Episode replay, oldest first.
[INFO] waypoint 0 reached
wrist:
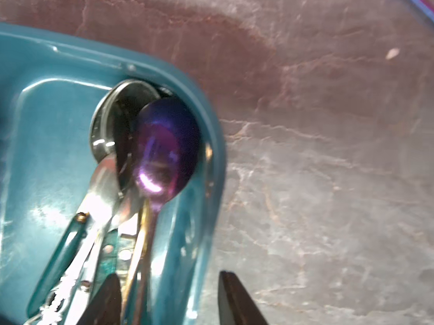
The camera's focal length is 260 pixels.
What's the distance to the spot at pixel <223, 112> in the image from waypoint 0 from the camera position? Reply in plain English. Looking through the camera, the spot at pixel <223, 112> in the image from waypoint 0 is about 18.8 cm away.
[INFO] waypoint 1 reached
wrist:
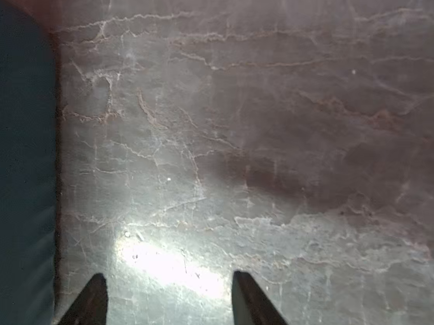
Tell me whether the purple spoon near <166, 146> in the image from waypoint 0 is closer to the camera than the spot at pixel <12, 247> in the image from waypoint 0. Yes
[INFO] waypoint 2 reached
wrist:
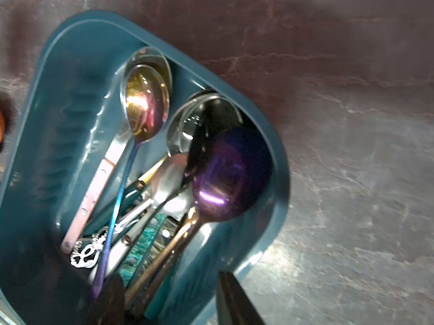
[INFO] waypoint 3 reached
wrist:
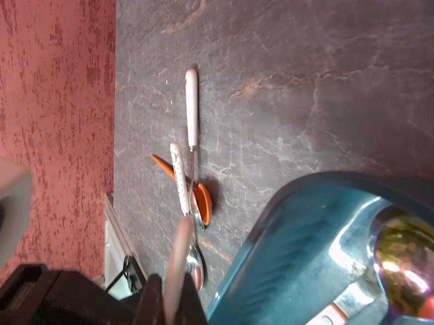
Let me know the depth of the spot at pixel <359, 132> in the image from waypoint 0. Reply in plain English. The range from the camera to the spot at pixel <359, 132> in the image from waypoint 0 is 20.2 cm.
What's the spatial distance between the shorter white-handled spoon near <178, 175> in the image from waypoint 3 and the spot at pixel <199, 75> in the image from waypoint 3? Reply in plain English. A straight line from the shorter white-handled spoon near <178, 175> in the image from waypoint 3 to the spot at pixel <199, 75> in the image from waypoint 3 would be 11.3 cm long.
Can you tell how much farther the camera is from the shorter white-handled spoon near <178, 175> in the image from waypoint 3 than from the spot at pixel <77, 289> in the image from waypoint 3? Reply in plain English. The difference in camera distance, the shorter white-handled spoon near <178, 175> in the image from waypoint 3 minus the spot at pixel <77, 289> in the image from waypoint 3, is 19.6 cm.
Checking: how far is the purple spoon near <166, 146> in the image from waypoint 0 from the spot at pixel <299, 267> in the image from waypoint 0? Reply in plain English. As the crow flies, the purple spoon near <166, 146> in the image from waypoint 0 to the spot at pixel <299, 267> in the image from waypoint 0 is 13.7 cm.
